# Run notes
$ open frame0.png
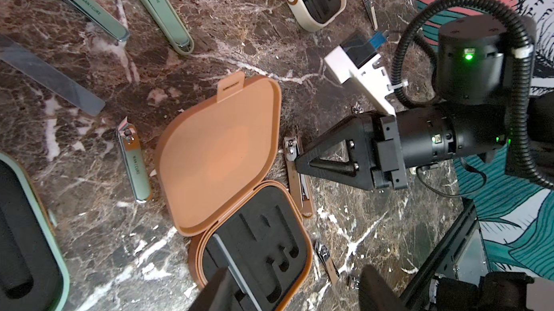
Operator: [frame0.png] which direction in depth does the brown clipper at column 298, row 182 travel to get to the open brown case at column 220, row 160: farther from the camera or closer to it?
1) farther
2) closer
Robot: 2
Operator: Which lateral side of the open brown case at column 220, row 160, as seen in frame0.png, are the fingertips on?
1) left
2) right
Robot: 2
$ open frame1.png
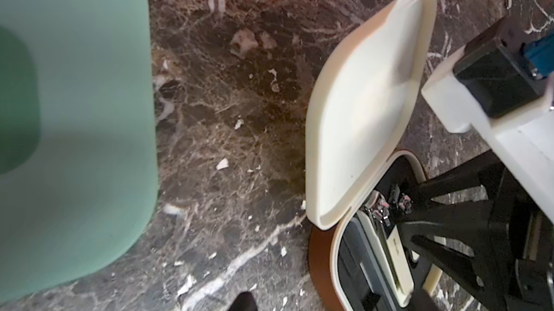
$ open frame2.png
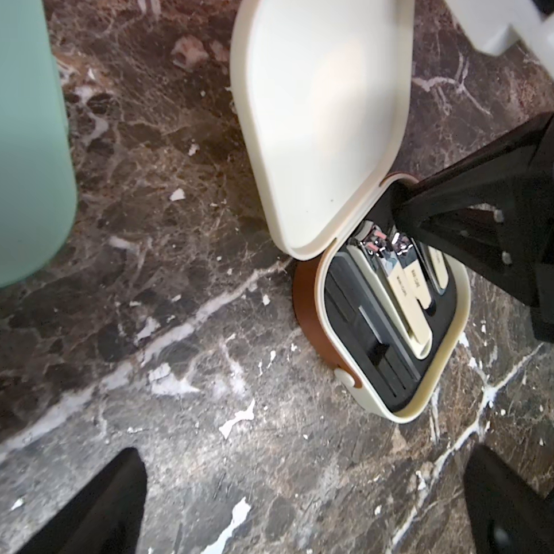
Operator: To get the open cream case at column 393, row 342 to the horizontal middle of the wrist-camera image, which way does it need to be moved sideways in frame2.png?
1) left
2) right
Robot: 1
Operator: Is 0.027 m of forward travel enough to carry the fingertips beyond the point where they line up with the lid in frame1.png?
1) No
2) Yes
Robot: 1
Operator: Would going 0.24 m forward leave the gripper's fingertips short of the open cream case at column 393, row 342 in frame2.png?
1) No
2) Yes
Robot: 1
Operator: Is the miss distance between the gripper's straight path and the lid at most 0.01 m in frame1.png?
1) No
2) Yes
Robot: 1
